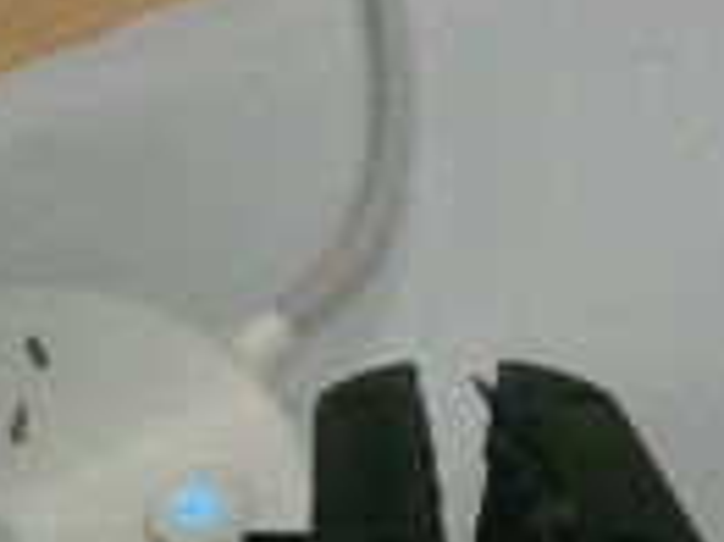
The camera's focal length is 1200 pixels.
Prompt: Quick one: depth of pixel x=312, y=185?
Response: 26.2 centimetres from the camera.

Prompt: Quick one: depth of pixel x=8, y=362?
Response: 20.6 centimetres from the camera.

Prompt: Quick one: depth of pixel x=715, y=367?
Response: 22.2 centimetres from the camera.

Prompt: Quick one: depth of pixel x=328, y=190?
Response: 26.1 centimetres from the camera.

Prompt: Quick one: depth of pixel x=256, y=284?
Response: 24.6 centimetres from the camera.

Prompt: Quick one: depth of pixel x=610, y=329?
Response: 23.0 centimetres from the camera.

